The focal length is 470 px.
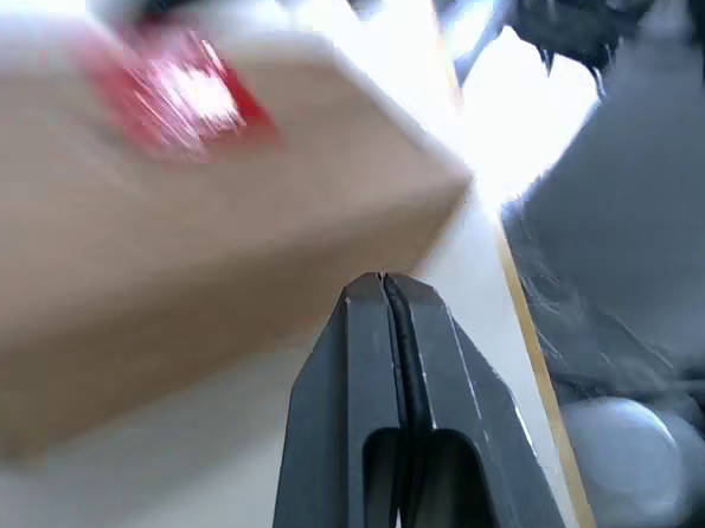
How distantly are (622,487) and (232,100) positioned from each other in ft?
1.203

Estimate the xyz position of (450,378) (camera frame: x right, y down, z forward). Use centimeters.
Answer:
(1.3, 1.6, 6.4)

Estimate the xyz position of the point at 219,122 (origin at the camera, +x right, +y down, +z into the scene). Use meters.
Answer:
(-0.042, -0.045, 0.145)

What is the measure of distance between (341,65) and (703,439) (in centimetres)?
36.3

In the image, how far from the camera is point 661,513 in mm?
313

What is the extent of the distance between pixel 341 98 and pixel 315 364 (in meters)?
0.137

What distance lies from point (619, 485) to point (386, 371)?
362mm

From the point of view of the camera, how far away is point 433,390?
0.204 feet

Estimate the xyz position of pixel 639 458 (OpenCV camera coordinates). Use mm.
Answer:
(211, 144, 339)

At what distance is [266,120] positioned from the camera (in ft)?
0.502

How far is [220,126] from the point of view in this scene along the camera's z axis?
0.144 m

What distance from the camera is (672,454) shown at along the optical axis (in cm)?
33.1

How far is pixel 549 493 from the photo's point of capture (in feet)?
0.195

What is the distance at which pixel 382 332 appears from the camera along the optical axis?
6.9 centimetres

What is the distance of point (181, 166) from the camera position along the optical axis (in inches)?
5.08

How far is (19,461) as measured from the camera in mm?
110
